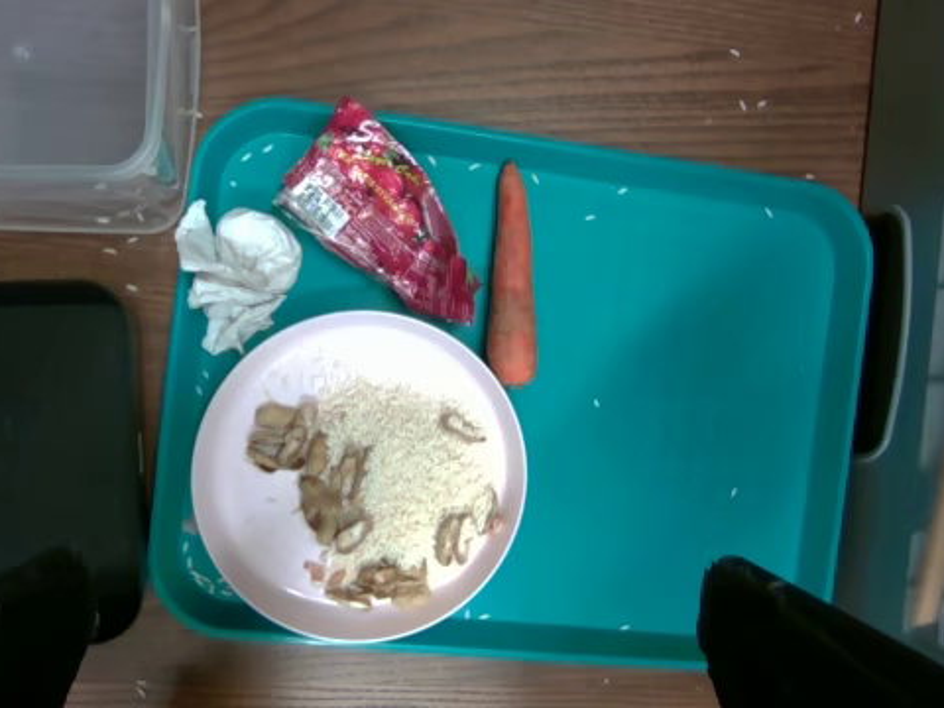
If the robot shifts sideways to the camera's right, does it go toward or away from the white tissue at column 242, row 258?
=> away from
Which direction, left or right as seen in the image, should the orange carrot at column 512, row 311 be nudged to get it farther from the white tissue at column 242, row 258?
=> right
If someone blew on the tray at column 701, row 262 from the side facing away from the middle of the photo, which way would it drift in the image, right or left?
=> left
Trimming one side off the image so that the tray at column 701, row 262 stays in, which side goes, the right or left?
=> left
